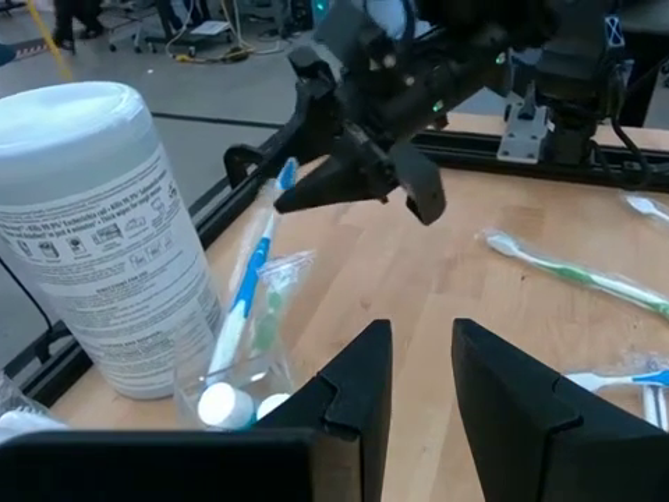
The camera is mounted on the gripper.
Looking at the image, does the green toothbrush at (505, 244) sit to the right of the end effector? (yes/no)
yes
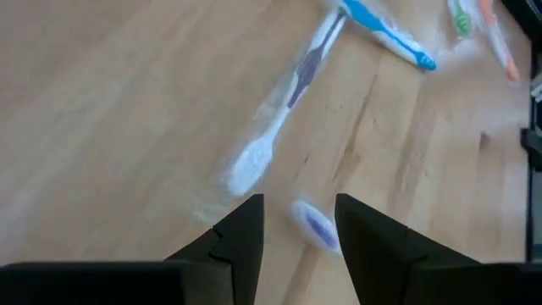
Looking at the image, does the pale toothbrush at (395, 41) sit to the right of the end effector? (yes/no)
yes
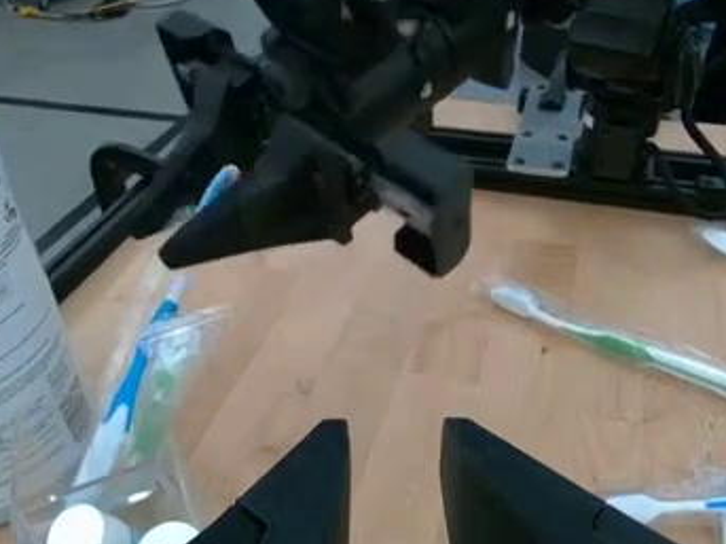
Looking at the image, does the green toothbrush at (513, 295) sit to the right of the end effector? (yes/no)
yes
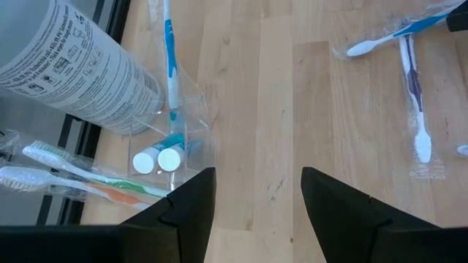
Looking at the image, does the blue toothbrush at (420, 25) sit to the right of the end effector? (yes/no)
yes
